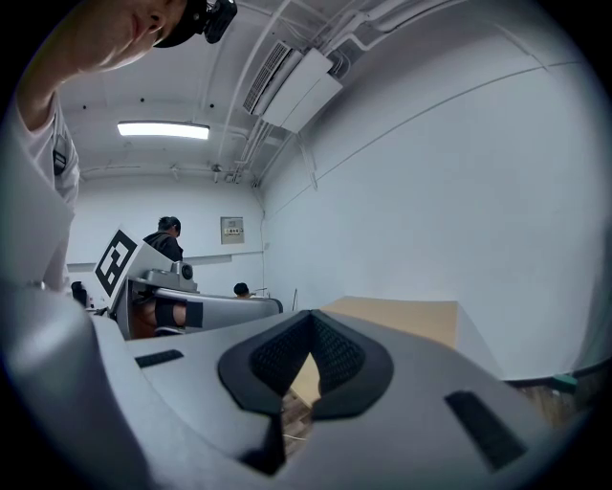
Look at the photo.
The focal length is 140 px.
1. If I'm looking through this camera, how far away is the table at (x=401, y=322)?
Approx. 68cm
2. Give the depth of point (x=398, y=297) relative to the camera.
Approx. 99cm
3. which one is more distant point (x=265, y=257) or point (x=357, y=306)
Point (x=265, y=257)
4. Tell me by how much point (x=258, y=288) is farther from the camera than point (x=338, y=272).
Approx. 131cm
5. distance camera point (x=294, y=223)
Approx. 209cm
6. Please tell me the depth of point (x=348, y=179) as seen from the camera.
Approx. 132cm
